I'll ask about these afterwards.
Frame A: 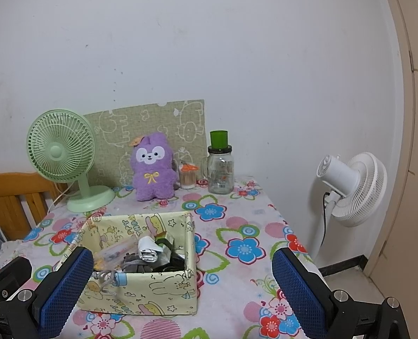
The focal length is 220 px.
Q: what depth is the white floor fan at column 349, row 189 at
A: It's roughly 656mm from the lens.
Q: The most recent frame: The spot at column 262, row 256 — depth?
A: Its depth is about 387mm.
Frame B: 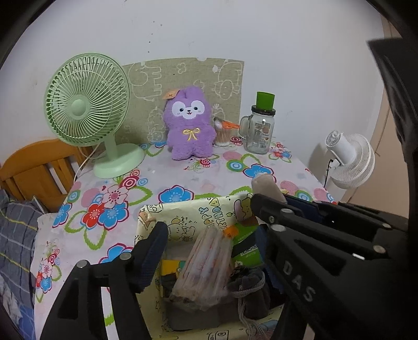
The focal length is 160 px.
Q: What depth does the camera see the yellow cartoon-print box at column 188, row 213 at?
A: It's 190mm away.
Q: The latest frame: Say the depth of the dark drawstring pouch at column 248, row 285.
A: Maybe 124mm.
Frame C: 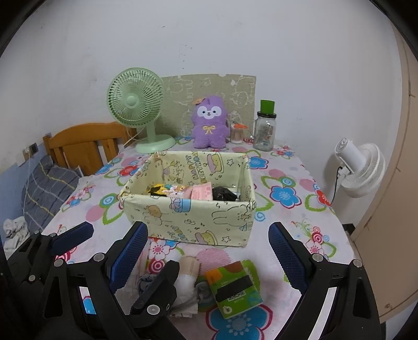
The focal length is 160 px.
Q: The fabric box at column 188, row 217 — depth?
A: It's about 211mm away.
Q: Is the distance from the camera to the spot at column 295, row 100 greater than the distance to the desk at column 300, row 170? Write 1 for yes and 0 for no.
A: 1
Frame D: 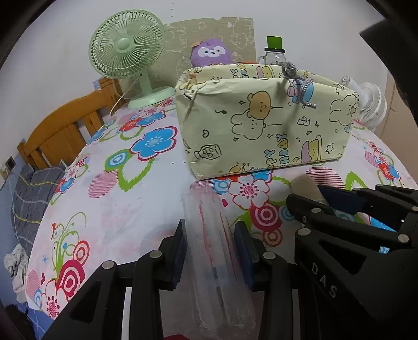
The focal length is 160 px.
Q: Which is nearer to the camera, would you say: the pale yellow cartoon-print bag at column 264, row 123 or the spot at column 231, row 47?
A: It's the pale yellow cartoon-print bag at column 264, row 123.
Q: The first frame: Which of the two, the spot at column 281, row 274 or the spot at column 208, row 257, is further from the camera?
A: The farther one is the spot at column 208, row 257.
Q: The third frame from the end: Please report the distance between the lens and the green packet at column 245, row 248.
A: About 179mm.
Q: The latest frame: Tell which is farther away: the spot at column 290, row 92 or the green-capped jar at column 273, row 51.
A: The green-capped jar at column 273, row 51 is the farther one.
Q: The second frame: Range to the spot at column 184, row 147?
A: It's roughly 415mm from the lens.
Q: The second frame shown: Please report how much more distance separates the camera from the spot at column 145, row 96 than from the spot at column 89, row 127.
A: Around 179mm deeper.
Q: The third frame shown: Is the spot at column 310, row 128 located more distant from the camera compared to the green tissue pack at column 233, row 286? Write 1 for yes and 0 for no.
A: 1
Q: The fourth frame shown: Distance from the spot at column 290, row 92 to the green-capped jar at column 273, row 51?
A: Best guess: 464mm.
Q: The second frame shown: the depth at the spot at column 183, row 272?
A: The spot at column 183, row 272 sits about 148mm away.
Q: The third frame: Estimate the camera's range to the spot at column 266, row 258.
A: 221mm or so.
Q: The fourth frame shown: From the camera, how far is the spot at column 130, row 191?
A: Roughly 174mm from the viewpoint.
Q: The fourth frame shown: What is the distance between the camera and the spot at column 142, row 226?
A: Roughly 139mm.
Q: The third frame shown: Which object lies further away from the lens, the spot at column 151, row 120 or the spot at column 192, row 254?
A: That would be the spot at column 151, row 120.
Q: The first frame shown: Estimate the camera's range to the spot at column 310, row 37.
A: Its depth is about 663mm.
